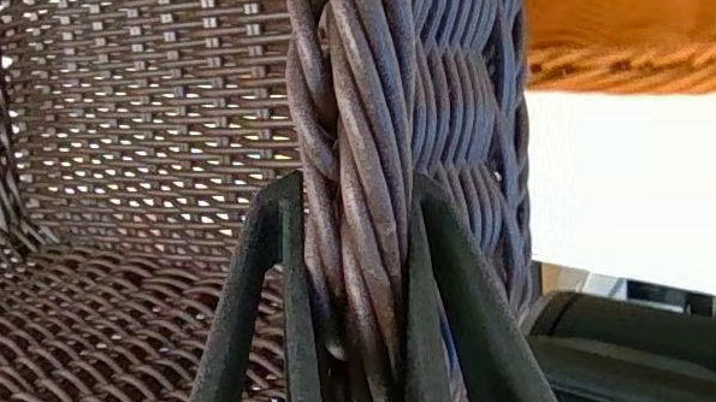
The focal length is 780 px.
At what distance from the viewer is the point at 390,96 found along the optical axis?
11.8 cm

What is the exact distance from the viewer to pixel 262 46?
291mm

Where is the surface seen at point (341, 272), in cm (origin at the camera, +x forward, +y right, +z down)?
(12.1, -0.3, 1.1)

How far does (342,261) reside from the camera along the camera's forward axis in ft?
0.392

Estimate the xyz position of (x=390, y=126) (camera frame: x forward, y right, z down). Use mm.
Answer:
(118, 4, -11)

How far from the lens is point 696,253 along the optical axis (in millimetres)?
338

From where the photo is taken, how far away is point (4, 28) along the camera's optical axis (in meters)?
0.341

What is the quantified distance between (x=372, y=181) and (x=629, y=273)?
0.264 metres

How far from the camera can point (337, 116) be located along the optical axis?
12.0 cm

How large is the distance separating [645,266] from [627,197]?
0.100 ft

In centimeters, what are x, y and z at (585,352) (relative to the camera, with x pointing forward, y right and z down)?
(43.0, 12.1, 8.2)

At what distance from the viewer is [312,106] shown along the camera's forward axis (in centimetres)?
12.2

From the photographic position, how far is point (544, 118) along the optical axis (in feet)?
1.220

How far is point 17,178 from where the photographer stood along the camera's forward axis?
0.348 metres
